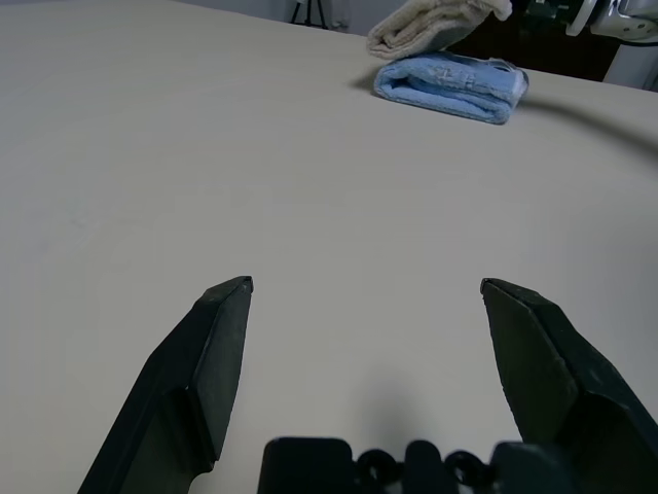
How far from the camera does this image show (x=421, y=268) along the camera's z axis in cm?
27.8

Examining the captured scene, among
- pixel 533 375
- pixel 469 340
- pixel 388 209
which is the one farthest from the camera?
pixel 388 209

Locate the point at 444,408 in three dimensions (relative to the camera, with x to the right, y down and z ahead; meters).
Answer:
(0.057, 0.077, 0.197)

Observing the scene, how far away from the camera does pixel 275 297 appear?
0.25 meters

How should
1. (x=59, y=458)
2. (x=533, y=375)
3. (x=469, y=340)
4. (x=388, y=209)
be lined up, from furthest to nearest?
1. (x=388, y=209)
2. (x=469, y=340)
3. (x=59, y=458)
4. (x=533, y=375)

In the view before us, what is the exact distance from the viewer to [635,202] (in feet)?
1.27

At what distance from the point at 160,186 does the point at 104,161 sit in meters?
0.07

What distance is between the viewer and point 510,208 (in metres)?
0.36

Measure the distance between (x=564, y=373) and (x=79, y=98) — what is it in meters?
0.58

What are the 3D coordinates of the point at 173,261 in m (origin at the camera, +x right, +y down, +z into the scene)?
(-0.102, 0.008, 0.267)

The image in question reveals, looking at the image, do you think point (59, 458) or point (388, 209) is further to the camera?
point (388, 209)

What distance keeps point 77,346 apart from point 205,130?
0.950 ft

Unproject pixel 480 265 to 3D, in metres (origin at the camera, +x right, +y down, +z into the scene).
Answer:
(0.107, 0.011, 0.287)

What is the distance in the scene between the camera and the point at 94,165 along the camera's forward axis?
0.36 meters

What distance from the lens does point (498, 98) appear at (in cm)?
50.2

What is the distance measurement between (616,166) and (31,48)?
83.8cm

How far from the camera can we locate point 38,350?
0.21 metres

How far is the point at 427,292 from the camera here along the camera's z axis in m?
0.26

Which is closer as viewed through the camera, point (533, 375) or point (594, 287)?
point (533, 375)

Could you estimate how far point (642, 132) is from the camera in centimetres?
54.7

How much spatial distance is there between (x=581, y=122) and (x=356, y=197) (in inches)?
16.04

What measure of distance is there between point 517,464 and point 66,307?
24.6cm
